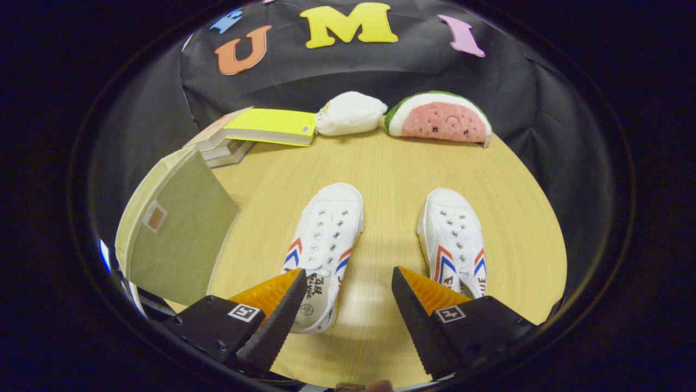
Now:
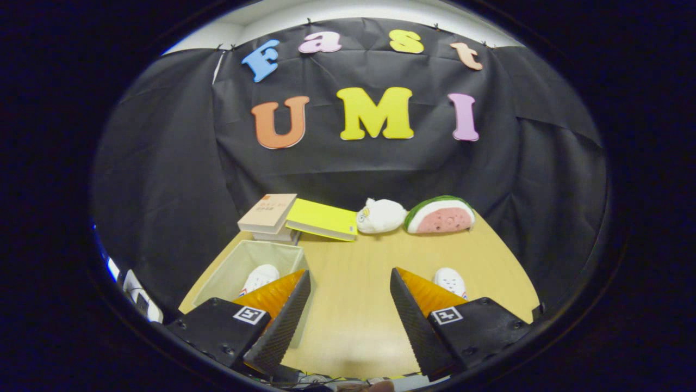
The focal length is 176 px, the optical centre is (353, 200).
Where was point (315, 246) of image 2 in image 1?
[260, 157]
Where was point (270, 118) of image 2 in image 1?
[232, 51]
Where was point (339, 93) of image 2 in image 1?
[303, 14]
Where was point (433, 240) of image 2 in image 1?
[428, 148]
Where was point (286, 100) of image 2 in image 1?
[247, 34]
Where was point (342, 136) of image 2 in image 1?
[308, 45]
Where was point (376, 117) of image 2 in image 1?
[347, 25]
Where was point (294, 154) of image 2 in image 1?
[257, 73]
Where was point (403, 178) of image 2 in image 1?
[388, 81]
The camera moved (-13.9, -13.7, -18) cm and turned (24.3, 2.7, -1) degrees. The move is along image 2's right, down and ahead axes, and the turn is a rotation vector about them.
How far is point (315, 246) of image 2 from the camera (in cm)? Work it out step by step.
Same point in image 1: (260, 157)
Lens distortion: too large to triangulate
Depth ≈ 60.4 cm
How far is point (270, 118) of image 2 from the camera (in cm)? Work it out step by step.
Same point in image 1: (232, 51)
Lens distortion: too large to triangulate
Depth ≈ 77.5 cm
